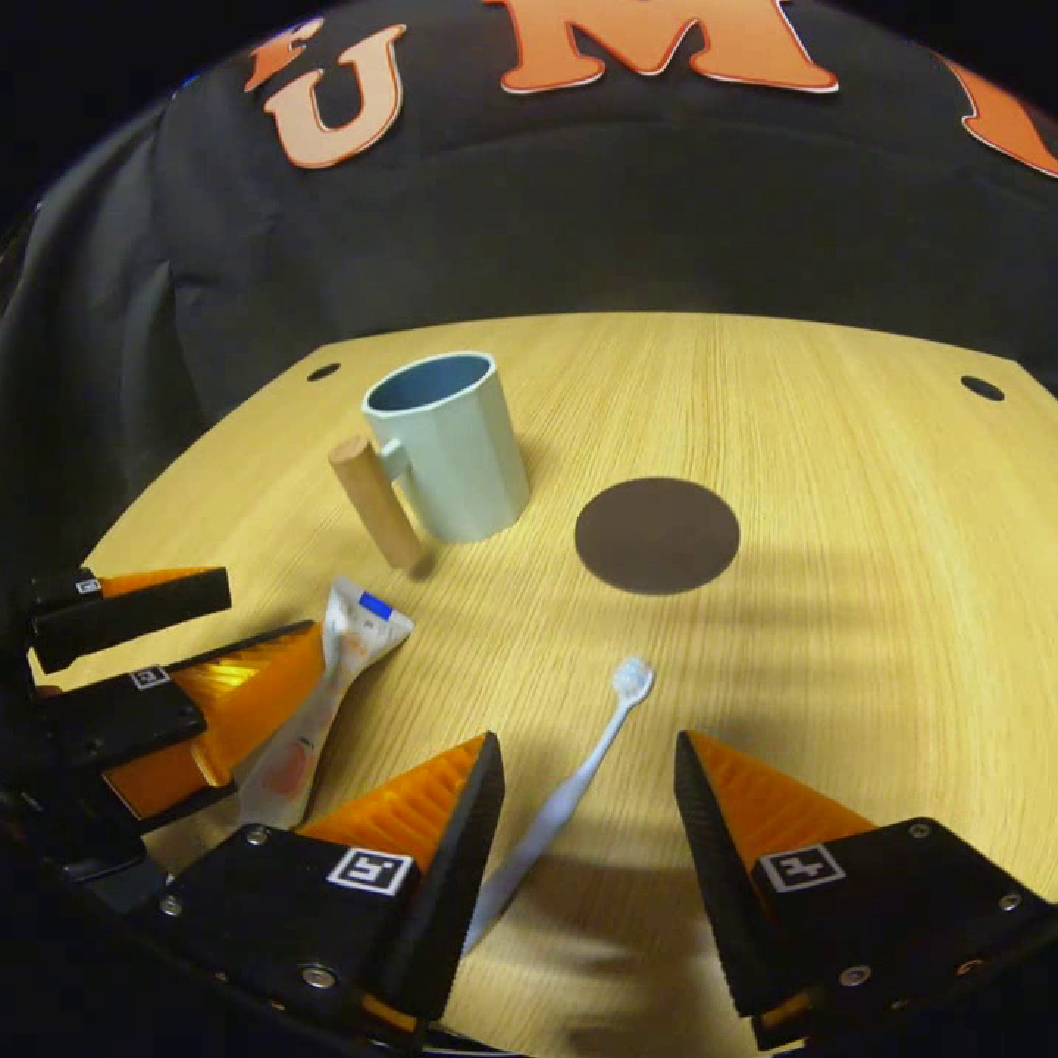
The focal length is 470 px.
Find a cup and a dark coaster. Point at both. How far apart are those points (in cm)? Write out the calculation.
Cup: at (445, 441), depth ≈ 20.3 cm
Dark coaster: at (657, 534), depth ≈ 23.6 cm
Gap in the image plane ≈ 11.0 cm
Depth gap = 23.6 - 20.3 = 3.3 cm
Distance = sqrt(gap in the image plane^2 + depth gap^2) = sqrt(11.0^2 + 3.3^2) = 11.5 cm
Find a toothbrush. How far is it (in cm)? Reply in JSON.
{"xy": [563, 801], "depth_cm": 14.4}
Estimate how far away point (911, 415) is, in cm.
29.4
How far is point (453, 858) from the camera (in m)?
0.075
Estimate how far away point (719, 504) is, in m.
0.246
